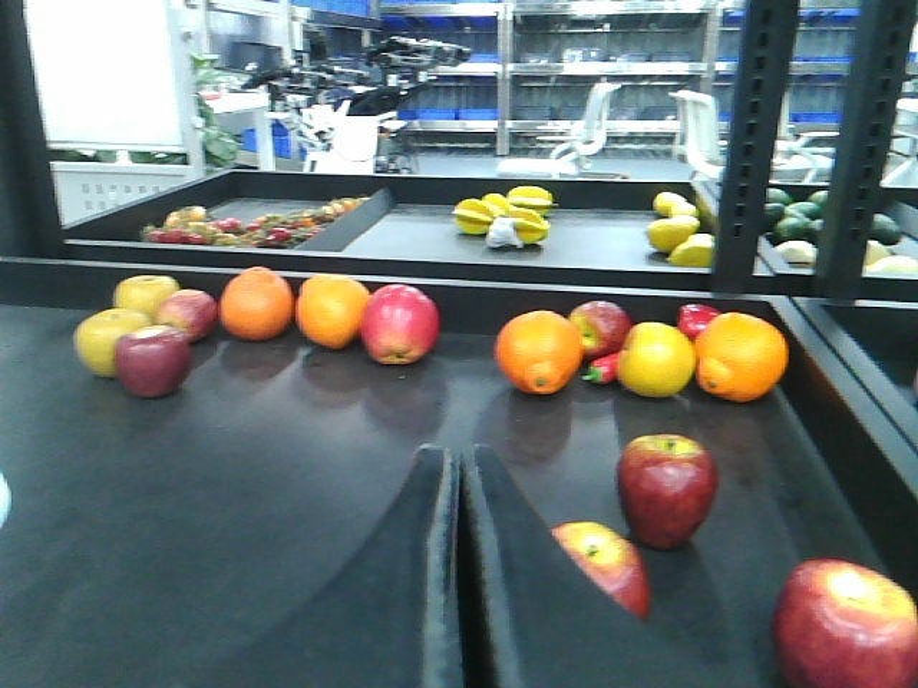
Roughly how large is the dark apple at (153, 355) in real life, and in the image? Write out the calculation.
Actual size ≈ 7.9 cm
Edge pixels: (153, 326), (153, 397)
Size in the image = 397 - 326 = 71 px
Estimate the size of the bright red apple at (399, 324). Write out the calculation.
Actual size ≈ 9.5 cm
Edge pixels: (399, 284), (399, 363)
Size in the image = 363 - 284 = 79 px
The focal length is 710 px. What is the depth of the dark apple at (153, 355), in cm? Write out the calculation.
Distance = focal length * actual size / size in the image = 710 * 7.9 / 71 = 79.0 cm
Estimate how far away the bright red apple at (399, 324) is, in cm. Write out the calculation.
Distance = focal length * actual size / size in the image = 710 * 9.5 / 79 = 85.4 cm
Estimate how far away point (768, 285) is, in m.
0.972
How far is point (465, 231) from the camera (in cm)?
147.6
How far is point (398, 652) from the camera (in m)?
0.062
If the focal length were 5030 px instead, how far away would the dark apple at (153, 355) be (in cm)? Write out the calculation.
Distance = focal length * actual size / size in the image = 5030 * 7.9 / 71 = 559.7 cm
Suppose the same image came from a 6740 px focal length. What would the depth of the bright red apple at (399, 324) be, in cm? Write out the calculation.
Distance = focal length * actual size / size in the image = 6740 * 9.5 / 79 = 810.5 cm
